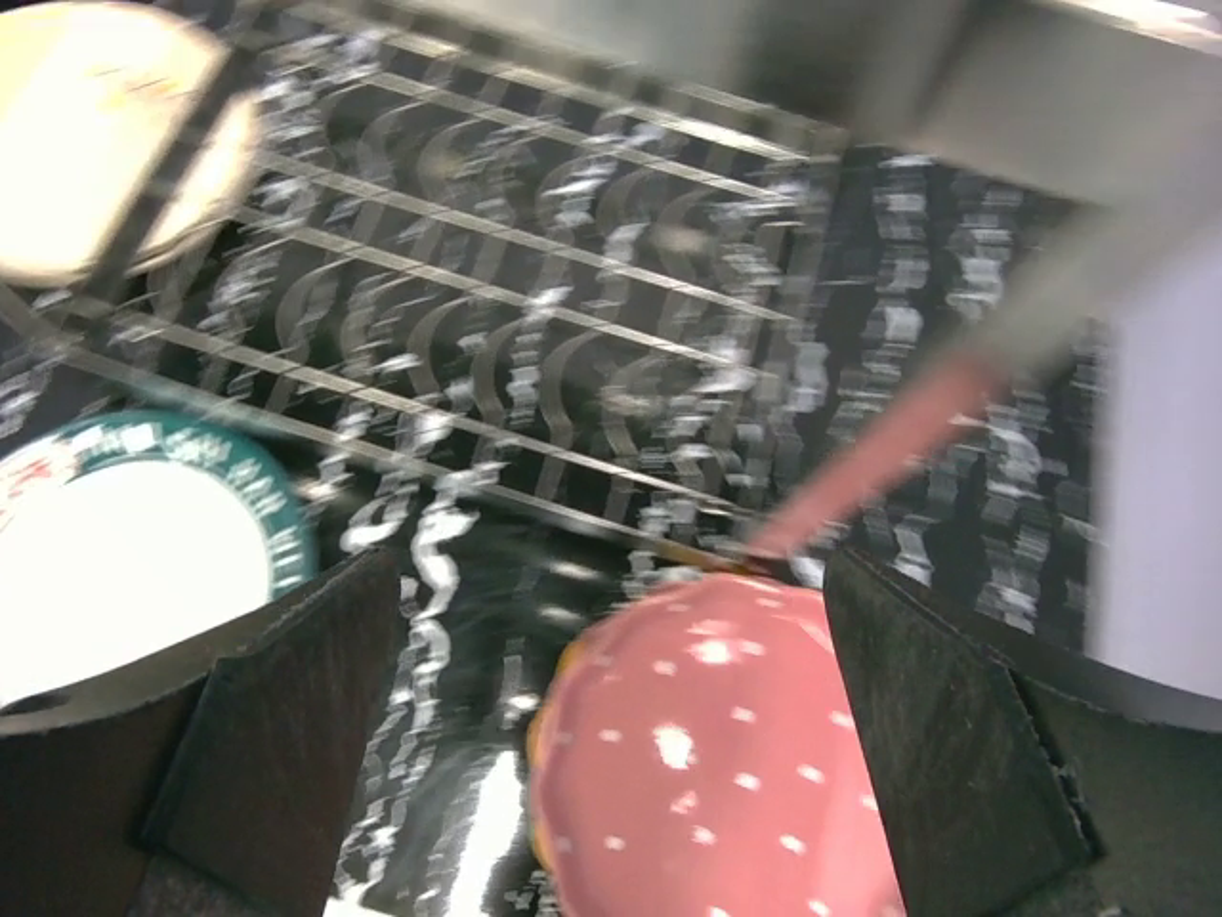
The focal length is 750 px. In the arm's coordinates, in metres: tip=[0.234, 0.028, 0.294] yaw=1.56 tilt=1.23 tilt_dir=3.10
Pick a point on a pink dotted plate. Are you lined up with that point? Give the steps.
Pink dotted plate: pixel (701, 782)
Where the gripper would land if lowered straight down: (567, 673)
Error right in the picture ≈ 0.067 m
Error up in the picture ≈ -0.052 m
Picture right, in the arm's axes = (cos(yaw), sin(yaw)) = (cos(1.56), sin(1.56)) = (0.011, 1.000)
Picture up, in the arm's axes = (-sin(yaw), cos(yaw)) = (-1.000, 0.011)
Move = error right · picture right + error up · picture up = 0.067 · (0.011, 1.000) + (-0.052) · (-1.000, 0.011) = (0.053, 0.066) m
Goal = tip + move = (0.234, 0.028) + (0.053, 0.066) = (0.287, 0.094) m
Length of the move = √(0.053² + 0.066²) = 0.085 m
Lined up (within 0.02 m)? 0.085 ≥ 0.02, so no
